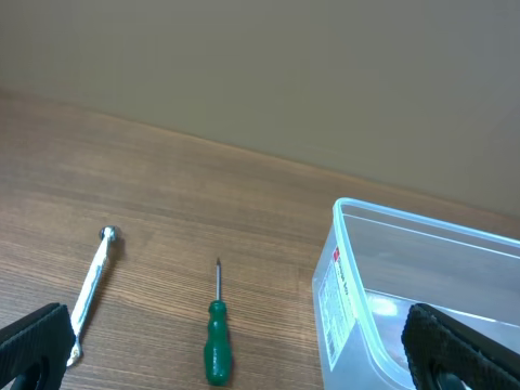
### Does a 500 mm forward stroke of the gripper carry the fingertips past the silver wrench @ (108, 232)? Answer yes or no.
Yes

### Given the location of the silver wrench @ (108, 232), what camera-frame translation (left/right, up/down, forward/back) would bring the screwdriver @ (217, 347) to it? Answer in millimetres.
108 left / 78 up / 72 forward

